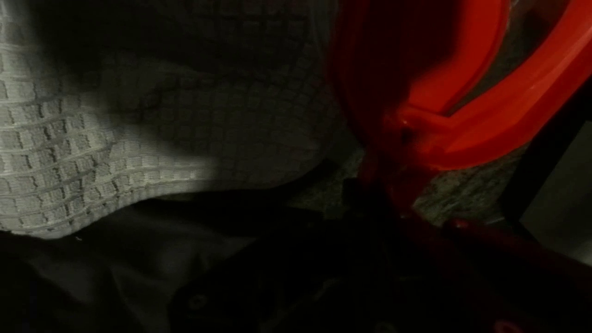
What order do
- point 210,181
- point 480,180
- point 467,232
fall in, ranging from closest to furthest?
1. point 467,232
2. point 210,181
3. point 480,180

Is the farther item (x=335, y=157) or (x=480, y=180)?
(x=480, y=180)

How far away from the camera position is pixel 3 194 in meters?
0.192

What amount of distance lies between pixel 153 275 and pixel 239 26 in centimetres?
25.7

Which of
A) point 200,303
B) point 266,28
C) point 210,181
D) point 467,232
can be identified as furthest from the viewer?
point 210,181

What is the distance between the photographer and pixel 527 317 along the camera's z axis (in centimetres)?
7.2

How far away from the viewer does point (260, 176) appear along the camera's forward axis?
28.5 cm

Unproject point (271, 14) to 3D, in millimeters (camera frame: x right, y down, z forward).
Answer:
(-13, -75, 166)

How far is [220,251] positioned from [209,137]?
0.442 feet

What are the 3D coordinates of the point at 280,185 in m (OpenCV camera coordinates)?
(-0.015, 0.016, 0.306)

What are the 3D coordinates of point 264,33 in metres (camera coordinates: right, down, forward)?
(-0.017, -0.070, 0.176)

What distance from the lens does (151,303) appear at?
0.326m

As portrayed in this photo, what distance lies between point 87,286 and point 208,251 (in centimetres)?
11.3

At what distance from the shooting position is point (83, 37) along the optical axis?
0.180m

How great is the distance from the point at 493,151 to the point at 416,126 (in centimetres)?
3.4

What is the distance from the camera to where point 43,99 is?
183 millimetres

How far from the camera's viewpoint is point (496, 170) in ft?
1.252

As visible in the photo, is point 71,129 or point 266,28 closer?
point 266,28

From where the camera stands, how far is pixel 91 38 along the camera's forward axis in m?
0.183

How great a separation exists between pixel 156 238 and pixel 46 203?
0.107 meters

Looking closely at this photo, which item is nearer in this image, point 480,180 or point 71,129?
point 71,129

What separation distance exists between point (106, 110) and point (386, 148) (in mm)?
174

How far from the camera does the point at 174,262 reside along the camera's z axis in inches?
12.89
